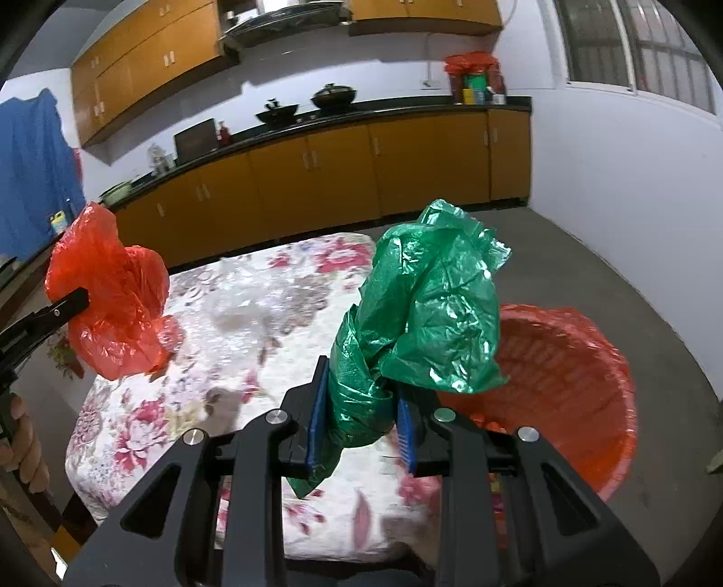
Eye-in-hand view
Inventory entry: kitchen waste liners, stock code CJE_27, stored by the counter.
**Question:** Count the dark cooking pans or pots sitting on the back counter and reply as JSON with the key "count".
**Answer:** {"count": 2}

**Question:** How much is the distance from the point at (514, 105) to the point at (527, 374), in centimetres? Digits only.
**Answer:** 190.2

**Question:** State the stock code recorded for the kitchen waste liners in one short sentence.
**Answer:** The stock code is CJE_27.

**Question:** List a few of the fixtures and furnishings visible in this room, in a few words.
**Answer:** Cabinets, countertop, table, window

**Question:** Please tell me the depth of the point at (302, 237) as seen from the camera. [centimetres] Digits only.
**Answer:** 184.1

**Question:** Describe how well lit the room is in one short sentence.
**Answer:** The room is brightly and fairly evenly lit.

